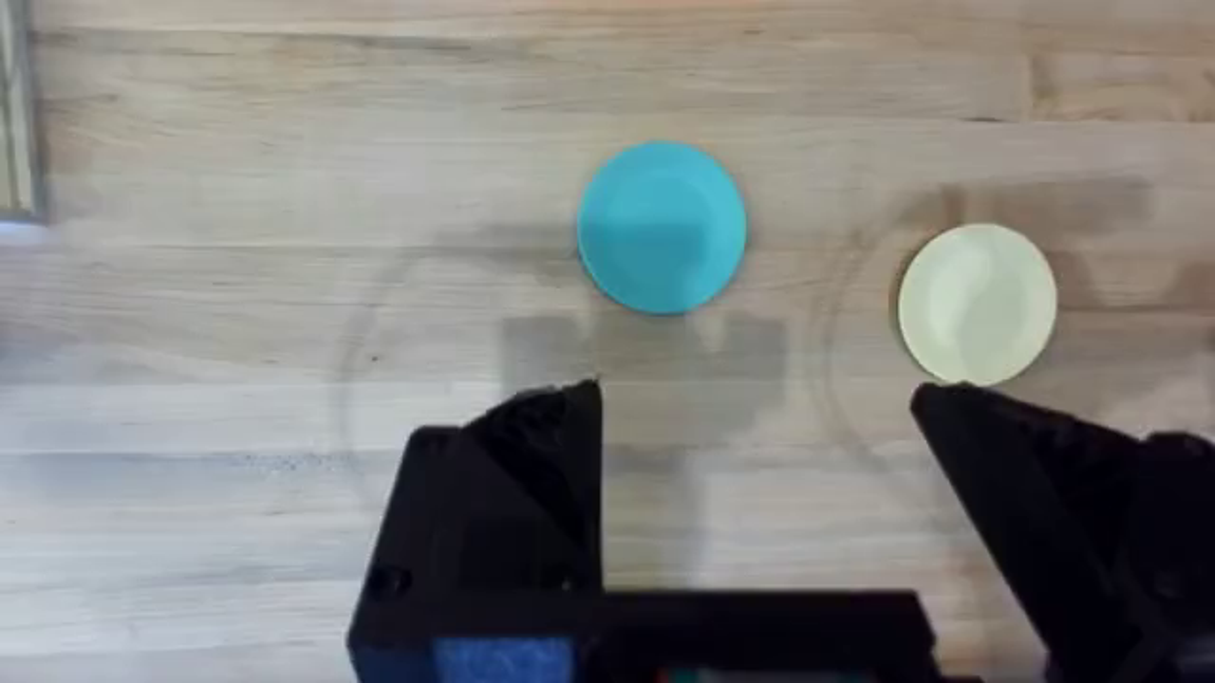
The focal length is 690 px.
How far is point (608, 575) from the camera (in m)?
0.49
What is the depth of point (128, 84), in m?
0.45
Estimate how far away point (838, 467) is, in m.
0.50
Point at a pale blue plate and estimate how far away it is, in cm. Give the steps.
Location: (659, 215)
Endpoints: (661, 143), (661, 313)
Apparent span = 313 - 143 = 170 px
Actual span ~ 11.5 cm
Depth = focal length * actual span / apparent span = 690 * 11.5 / 170 = 46.7 cm
